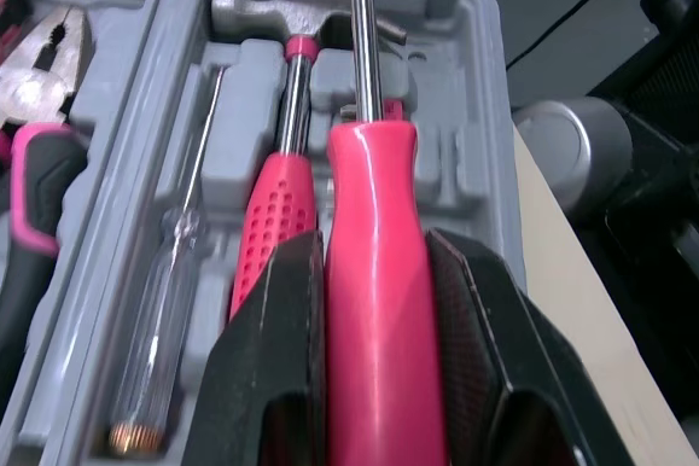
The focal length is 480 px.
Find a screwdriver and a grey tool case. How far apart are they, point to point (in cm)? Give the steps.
Screwdriver: at (141, 403), depth ≈ 11.5 cm
Grey tool case: at (141, 102), depth ≈ 14.7 cm
Gap in the image plane ≈ 8.6 cm
Depth gap = 14.7 - 11.5 = 3.2 cm
Total distance = sqrt(gap in the image plane^2 + depth gap^2) = sqrt(8.6^2 + 3.2^2) = 9.2 cm
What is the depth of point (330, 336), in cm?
8.0
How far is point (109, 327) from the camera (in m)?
0.116
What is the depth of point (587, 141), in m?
0.329
